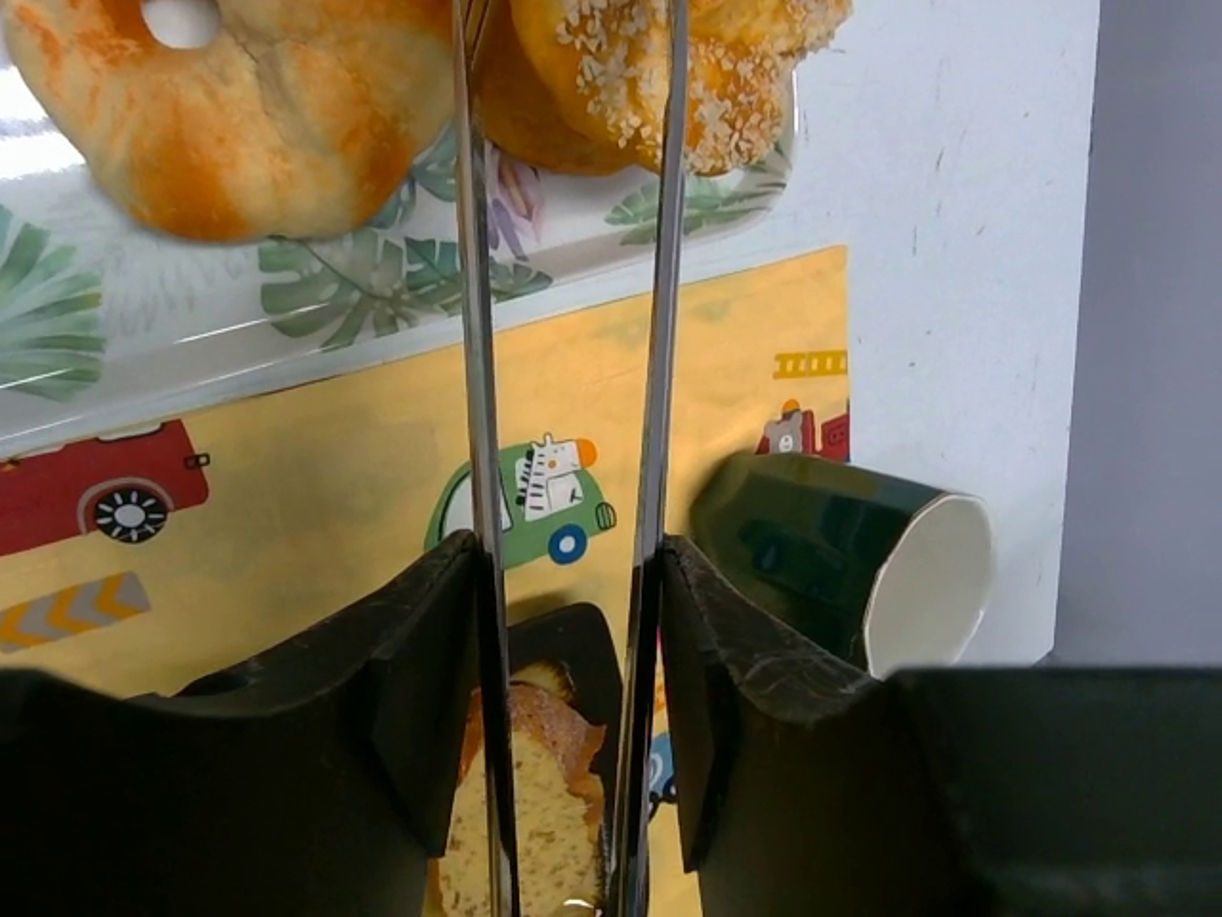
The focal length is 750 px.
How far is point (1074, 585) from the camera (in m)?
0.629
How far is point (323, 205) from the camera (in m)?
0.203
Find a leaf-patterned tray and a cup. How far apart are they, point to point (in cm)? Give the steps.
Leaf-patterned tray: pixel (121, 314), depth ~ 21.1 cm
Cup: pixel (871, 562), depth ~ 26.6 cm
Gap in the image plane ~ 24.5 cm
Depth gap = 26.6 - 21.1 = 5.5 cm
Total distance = sqrt(gap in the image plane**2 + depth gap**2) = sqrt(24.5**2 + 5.5**2) = 25.1 cm
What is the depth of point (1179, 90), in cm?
49.0
